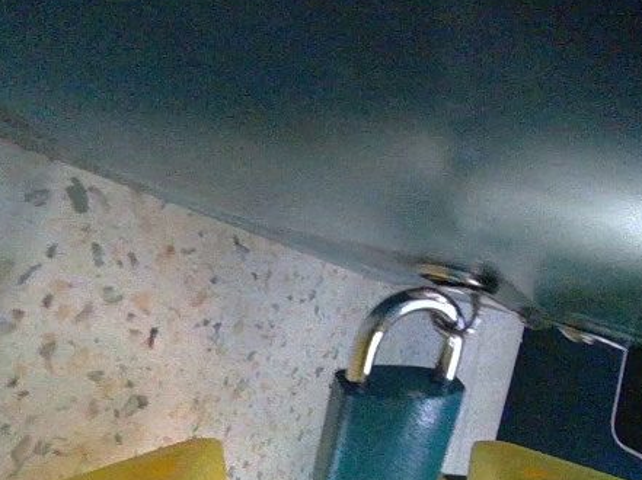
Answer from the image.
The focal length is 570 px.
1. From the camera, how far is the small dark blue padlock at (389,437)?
0.095 m.
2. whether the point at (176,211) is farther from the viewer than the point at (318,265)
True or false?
False.
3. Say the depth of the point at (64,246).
0.078 m.
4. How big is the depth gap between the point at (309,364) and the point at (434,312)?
0.055 m.
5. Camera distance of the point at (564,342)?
0.637 m.
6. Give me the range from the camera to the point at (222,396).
0.119 m.
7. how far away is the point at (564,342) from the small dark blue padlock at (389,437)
0.611 m.
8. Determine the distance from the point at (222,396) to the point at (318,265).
0.042 m.
